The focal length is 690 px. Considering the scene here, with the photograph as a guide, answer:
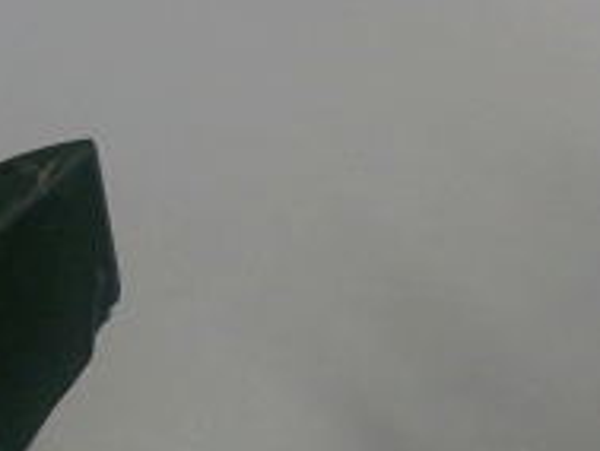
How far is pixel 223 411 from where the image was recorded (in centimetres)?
20.0

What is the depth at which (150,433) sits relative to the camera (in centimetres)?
20.0

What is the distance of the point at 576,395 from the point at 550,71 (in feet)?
0.442

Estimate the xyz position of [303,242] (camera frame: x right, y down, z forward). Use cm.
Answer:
(0.2, 0.5, 22.9)

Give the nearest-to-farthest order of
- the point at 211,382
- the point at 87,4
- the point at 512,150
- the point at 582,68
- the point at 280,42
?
1. the point at 211,382
2. the point at 512,150
3. the point at 582,68
4. the point at 280,42
5. the point at 87,4

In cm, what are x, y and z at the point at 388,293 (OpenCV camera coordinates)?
(2.8, 2.1, 21.4)

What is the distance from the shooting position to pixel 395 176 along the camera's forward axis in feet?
0.785

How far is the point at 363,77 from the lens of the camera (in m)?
0.266

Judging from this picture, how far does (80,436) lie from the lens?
0.662 ft

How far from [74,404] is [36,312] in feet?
0.464

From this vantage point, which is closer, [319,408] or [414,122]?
[319,408]

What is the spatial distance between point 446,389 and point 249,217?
0.087 metres

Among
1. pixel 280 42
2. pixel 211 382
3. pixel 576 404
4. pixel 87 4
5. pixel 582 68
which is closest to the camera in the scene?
pixel 576 404

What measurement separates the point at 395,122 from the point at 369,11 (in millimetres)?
67

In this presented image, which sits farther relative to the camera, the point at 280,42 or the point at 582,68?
the point at 280,42

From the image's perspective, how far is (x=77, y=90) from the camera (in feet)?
0.941

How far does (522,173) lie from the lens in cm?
23.5

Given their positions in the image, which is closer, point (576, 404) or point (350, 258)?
point (576, 404)

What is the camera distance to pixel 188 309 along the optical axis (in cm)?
22.1

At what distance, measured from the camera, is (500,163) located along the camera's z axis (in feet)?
0.781

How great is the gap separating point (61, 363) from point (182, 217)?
0.162 meters

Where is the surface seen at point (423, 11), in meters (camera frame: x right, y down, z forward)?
(0.053, -0.093, 0.288)
